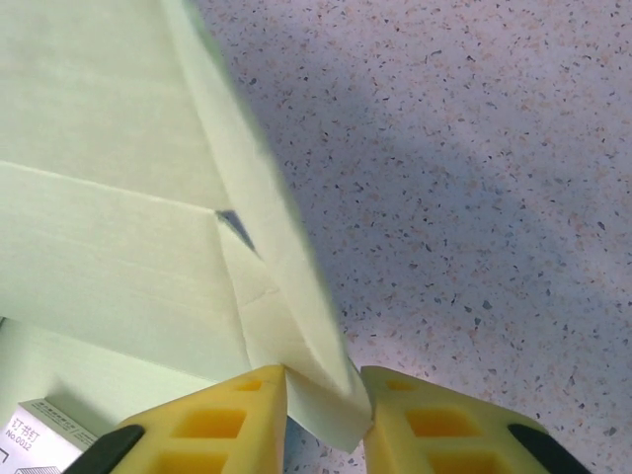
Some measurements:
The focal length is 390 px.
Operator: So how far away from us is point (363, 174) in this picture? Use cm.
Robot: ~20.0 cm.
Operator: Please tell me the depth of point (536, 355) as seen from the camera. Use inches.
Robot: ~6.9 in.
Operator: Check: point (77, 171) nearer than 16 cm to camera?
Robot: Yes.
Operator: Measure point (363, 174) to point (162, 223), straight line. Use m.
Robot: ~0.113 m.
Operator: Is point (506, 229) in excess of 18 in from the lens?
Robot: No.
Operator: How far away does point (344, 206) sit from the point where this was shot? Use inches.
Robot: ~7.7 in.
